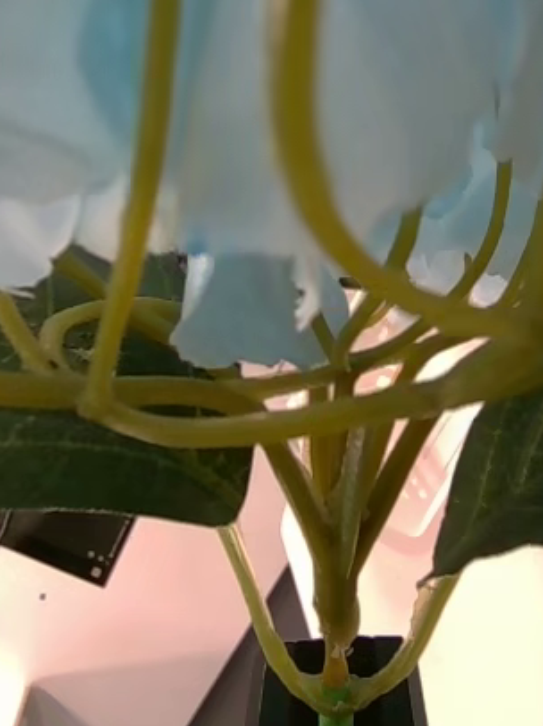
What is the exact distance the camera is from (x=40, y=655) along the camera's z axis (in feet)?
8.49

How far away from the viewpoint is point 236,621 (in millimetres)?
2851

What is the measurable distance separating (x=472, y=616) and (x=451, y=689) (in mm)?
57

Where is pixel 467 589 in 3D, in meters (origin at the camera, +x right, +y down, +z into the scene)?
(0.162, 0.187, 0.586)

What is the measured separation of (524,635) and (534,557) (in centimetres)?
5.7

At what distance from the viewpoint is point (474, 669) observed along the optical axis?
53.8 centimetres

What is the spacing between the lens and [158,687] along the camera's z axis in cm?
285.5

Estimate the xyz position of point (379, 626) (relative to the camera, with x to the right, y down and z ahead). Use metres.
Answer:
(0.104, 0.250, 0.682)

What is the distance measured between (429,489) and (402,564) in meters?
0.08

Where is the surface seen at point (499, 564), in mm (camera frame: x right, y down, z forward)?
(182, 160, 561)

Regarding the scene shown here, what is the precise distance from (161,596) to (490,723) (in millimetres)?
2322

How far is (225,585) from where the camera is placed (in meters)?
2.77

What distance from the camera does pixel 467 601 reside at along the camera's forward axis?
57.9 centimetres

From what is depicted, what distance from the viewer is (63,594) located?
251.4 centimetres

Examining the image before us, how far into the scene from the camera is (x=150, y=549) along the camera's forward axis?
257.5 centimetres

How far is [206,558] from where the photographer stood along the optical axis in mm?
2684
